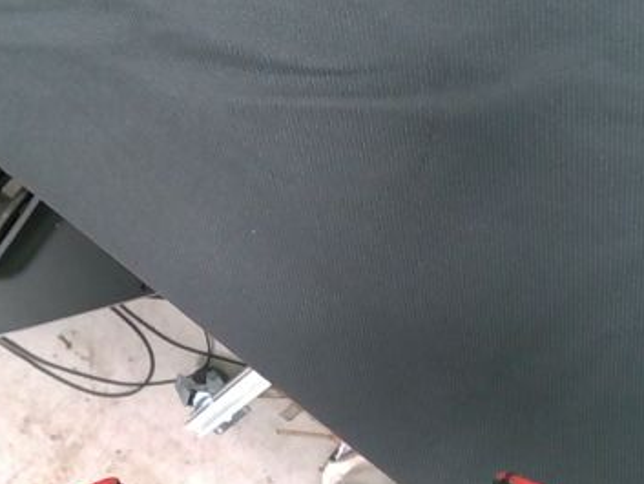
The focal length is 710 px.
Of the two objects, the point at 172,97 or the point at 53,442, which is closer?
the point at 172,97

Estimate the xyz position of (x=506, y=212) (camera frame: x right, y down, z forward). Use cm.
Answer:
(4.9, -0.7, 19.9)

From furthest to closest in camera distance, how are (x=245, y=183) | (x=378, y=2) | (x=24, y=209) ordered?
(x=24, y=209) > (x=245, y=183) > (x=378, y=2)

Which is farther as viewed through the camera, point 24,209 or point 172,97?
point 24,209

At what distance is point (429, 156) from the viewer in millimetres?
195

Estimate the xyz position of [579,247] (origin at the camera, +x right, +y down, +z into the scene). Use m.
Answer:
(0.070, 0.002, 0.202)

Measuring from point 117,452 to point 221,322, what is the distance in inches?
59.54

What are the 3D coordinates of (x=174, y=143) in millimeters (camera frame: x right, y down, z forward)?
(-42, -27, 199)

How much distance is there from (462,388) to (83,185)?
132 mm

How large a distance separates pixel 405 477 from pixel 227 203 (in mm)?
115

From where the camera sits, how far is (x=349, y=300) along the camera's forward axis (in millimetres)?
215

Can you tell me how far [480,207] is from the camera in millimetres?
200

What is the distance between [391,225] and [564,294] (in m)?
0.05

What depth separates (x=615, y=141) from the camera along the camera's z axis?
18.9cm

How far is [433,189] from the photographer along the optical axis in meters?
0.20

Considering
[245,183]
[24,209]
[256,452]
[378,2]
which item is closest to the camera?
[378,2]

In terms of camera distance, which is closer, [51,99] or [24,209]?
[51,99]

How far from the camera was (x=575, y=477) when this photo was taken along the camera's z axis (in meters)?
0.23

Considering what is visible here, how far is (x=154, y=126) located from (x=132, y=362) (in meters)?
1.34

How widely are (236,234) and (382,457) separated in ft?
0.31

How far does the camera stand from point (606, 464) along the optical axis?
23.1cm

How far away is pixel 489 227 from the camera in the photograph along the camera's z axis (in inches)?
7.94

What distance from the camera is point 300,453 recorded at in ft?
5.02
